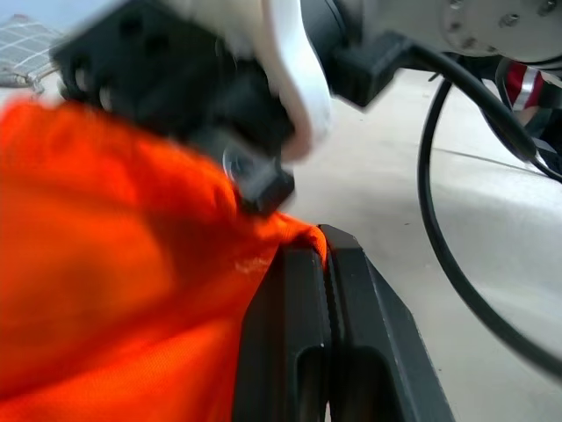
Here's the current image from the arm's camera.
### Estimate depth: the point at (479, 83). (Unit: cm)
11.7 centimetres

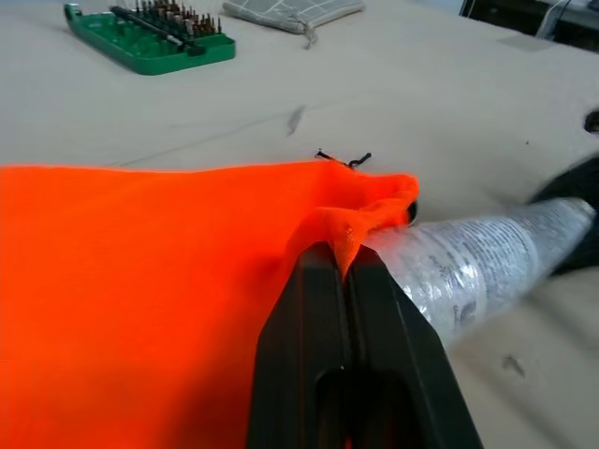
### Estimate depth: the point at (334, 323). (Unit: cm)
6.3 centimetres

